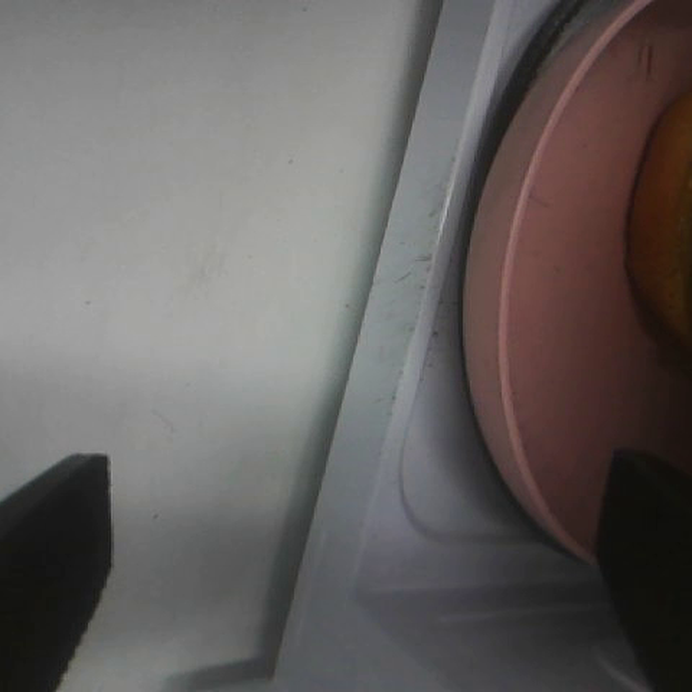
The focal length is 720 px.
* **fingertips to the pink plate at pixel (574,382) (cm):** 18.3
